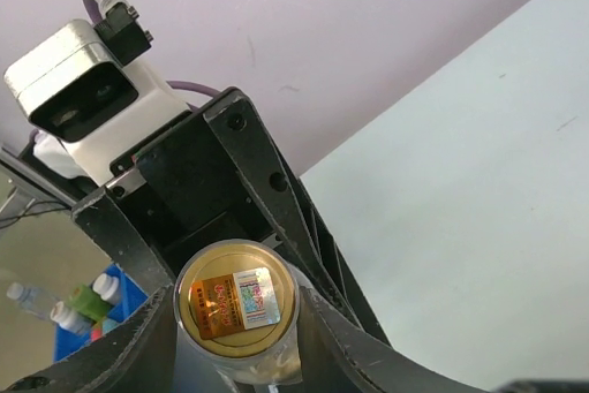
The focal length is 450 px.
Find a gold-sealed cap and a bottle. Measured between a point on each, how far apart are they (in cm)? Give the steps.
Gold-sealed cap: at (225, 258), depth ≈ 14.4 cm
Bottle: at (32, 299), depth ≈ 92.5 cm
Difference across the image ≈ 43.9 cm
Depth difference = 92.5 − 14.4 = 78.1 cm
Total distance = √(difference across the image² + depth difference²) = √(43.9² + 78.1²) = 89.6 cm
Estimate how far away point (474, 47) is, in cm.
70.7
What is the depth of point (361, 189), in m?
0.702
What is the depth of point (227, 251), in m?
0.145
